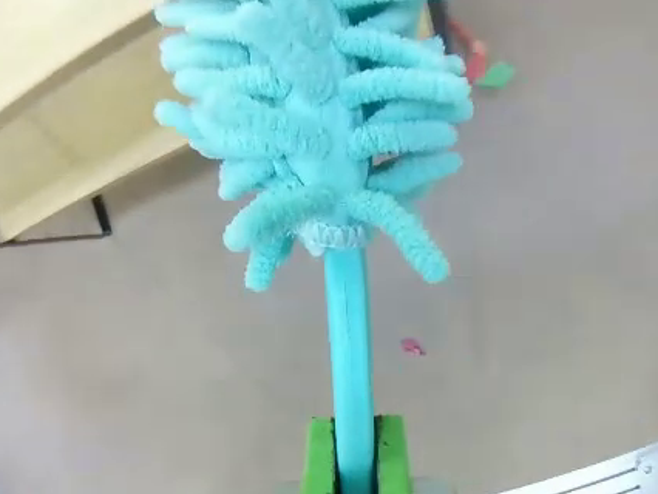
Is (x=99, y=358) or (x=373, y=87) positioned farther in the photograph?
(x=99, y=358)

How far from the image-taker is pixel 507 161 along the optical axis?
499 millimetres

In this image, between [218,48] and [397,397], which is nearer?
[218,48]

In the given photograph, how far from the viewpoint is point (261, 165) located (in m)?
0.131

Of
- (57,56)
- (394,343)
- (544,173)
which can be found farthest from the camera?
(394,343)

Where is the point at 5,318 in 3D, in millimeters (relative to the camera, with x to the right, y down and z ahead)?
(-430, 89, 653)

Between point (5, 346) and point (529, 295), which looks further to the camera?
point (5, 346)

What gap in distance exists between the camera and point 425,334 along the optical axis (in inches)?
20.83

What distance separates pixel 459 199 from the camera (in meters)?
0.512

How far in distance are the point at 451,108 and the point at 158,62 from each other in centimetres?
32.9

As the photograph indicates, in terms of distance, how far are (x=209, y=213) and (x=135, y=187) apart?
97 millimetres

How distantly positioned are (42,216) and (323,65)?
1.287 ft

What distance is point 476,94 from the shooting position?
500 millimetres

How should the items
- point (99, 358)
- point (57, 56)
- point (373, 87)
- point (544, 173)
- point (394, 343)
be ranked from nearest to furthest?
point (373, 87)
point (57, 56)
point (544, 173)
point (394, 343)
point (99, 358)

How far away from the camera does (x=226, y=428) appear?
58.7 centimetres

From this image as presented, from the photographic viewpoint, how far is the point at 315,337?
0.555m

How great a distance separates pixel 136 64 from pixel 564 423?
1.662 feet

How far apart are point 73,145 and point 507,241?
392mm

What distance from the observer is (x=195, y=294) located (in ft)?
1.909

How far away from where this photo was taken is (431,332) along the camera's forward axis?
52.7cm

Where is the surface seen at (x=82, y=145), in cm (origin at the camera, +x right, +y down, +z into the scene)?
(-19.8, -8.4, 41.9)

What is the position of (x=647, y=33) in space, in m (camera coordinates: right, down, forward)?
(0.308, -0.212, 0.455)

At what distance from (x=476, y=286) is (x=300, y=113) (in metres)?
0.422
